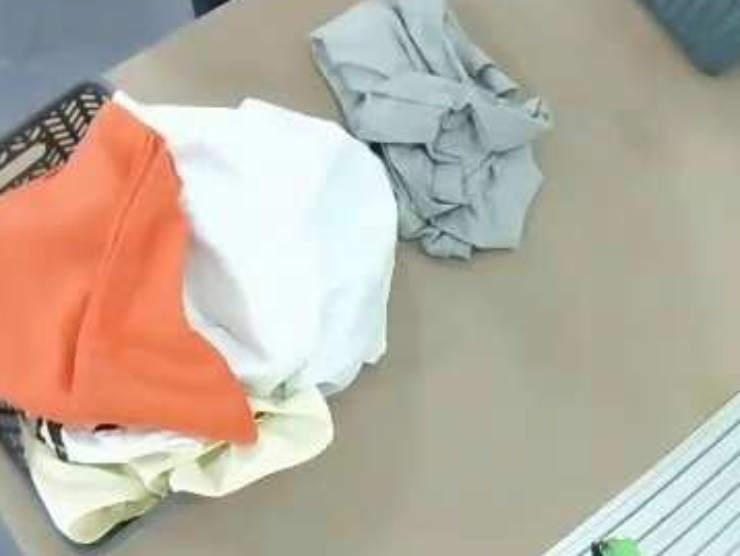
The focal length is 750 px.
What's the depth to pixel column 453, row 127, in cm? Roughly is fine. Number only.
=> 64
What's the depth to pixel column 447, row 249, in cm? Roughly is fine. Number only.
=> 65
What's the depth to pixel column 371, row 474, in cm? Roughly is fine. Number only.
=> 61
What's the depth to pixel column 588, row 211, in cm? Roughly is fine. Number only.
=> 68
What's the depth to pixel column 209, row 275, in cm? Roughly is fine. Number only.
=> 48
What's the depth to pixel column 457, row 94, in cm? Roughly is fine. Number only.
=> 64
